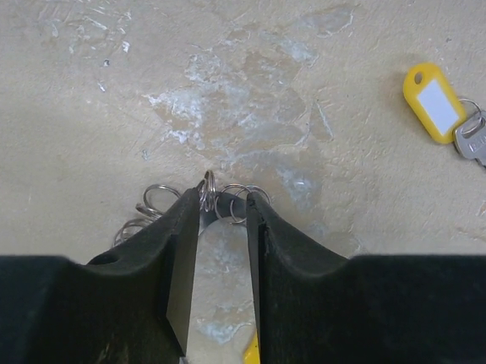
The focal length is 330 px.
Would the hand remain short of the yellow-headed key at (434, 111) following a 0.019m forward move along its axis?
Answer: yes
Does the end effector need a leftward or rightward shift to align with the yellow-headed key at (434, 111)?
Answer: right
